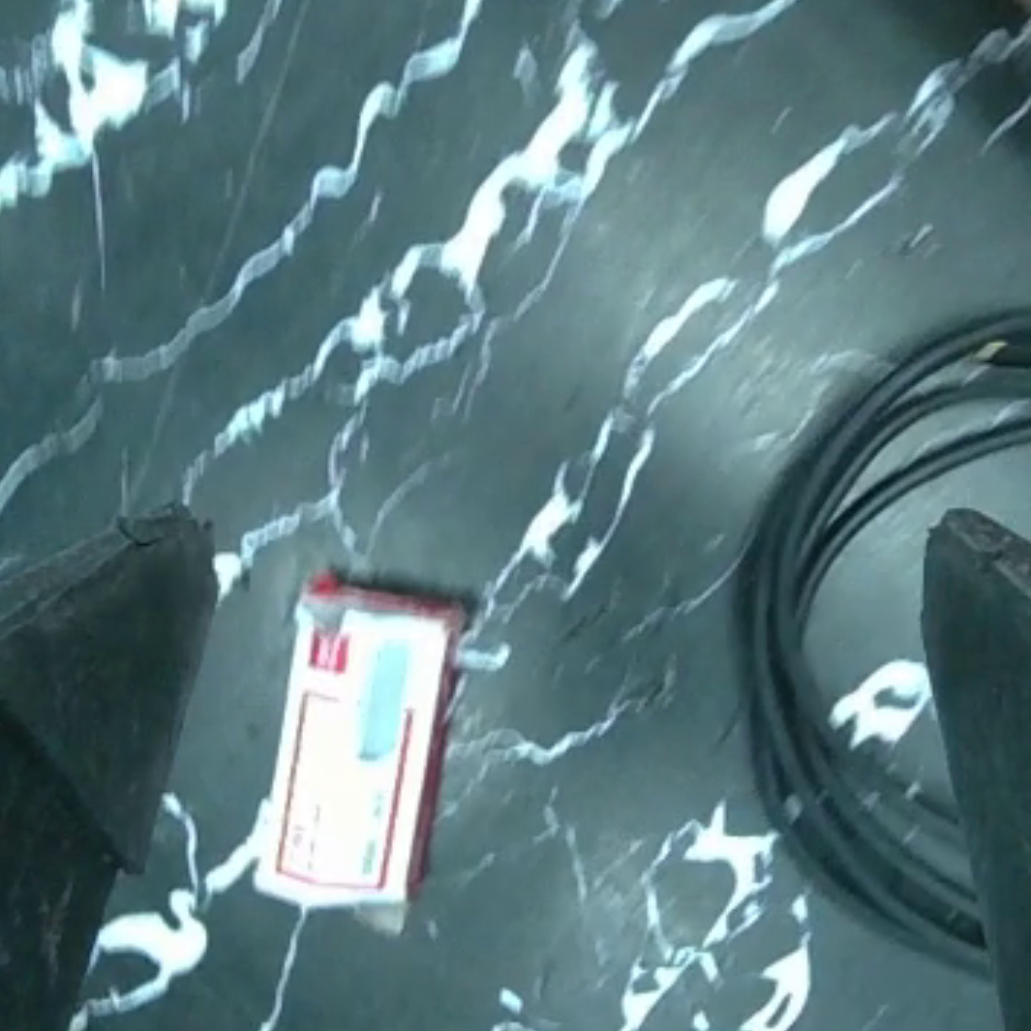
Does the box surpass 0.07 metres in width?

No.

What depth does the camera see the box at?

About 0.285 metres from the camera.

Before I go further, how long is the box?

0.073 metres.

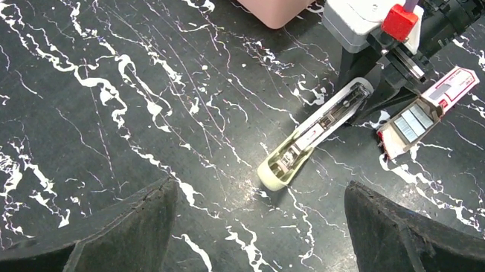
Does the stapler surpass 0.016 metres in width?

Yes.

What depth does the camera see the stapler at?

About 0.347 metres from the camera.

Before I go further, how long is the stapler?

0.159 metres.

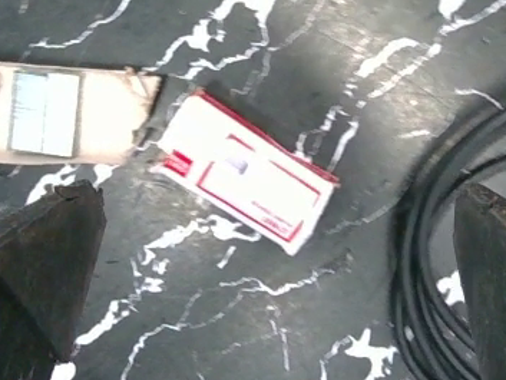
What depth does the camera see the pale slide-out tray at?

About 0.253 metres from the camera.

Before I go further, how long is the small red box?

0.067 metres.

